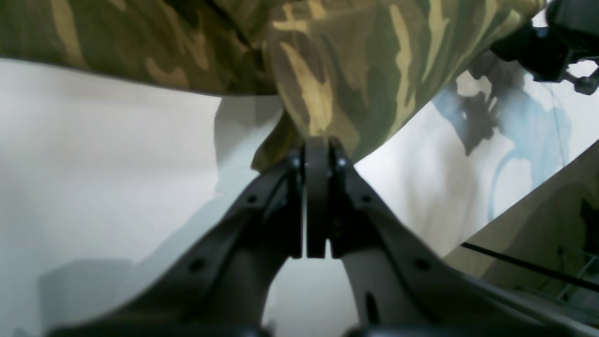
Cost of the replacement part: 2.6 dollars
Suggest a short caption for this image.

Gripper reaching towards camouflage fabric

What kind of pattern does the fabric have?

Camouflage

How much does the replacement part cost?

2.6 dollars

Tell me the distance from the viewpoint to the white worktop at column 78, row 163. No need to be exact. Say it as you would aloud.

eighteen centimetres

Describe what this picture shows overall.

Dark gripper fingers reach in from the bottom of the view over a pale, smooth surface. Fabric in green and brown tones lies across the top, with part of it close to the fingertips. A dark object is at the upper right, and a dark cable or cord runs near the lower right.

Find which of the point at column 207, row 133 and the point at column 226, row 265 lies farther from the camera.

the point at column 207, row 133

